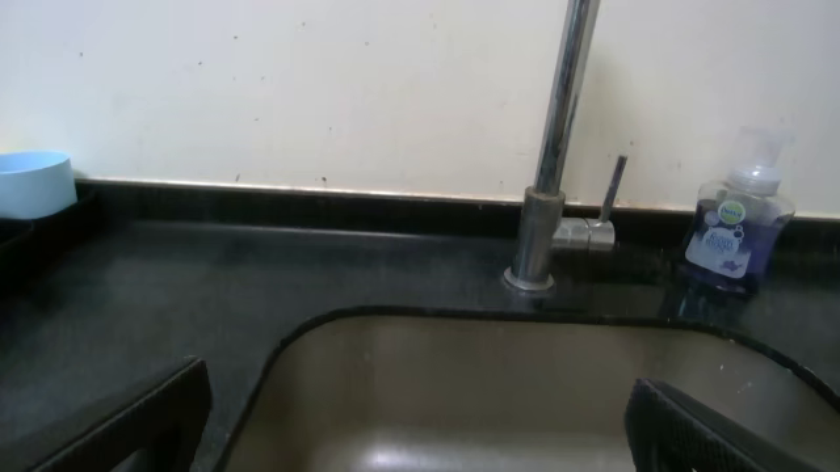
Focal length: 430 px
Input: The blue soap bottle at (742, 216): still ahead of the fingertips after they advance 15 centimeters in the direction they face?
Output: Yes.
Input: hmm, the blue soap bottle at (742, 216)... left of my hand or right?
Output: right
